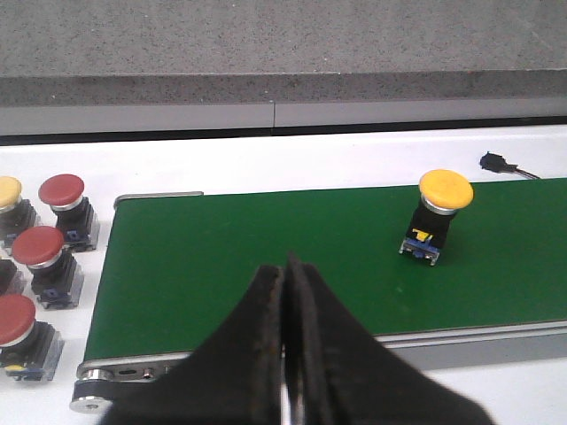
From the camera's view, does putting your hand on the left side of the red button at x=59, y=190 and pushing move the red button at x=59, y=190 toward the yellow button at x=446, y=188?
Yes.
If the red button at x=59, y=190 rolls and bumps the yellow button at x=446, y=188, does the yellow button at x=446, y=188 get pushed right or left as the camera sees it?
Right.
